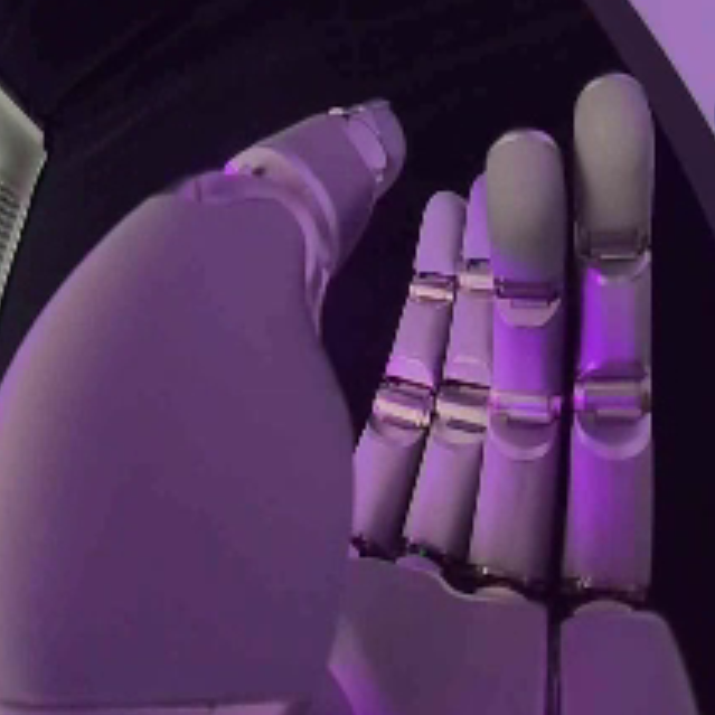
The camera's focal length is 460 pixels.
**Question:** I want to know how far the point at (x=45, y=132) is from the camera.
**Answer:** 4.9 feet

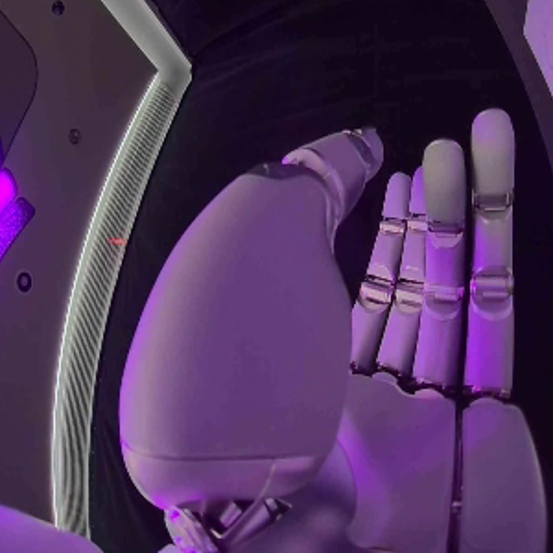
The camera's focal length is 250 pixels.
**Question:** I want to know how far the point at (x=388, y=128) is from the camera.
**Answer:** 2.1 feet

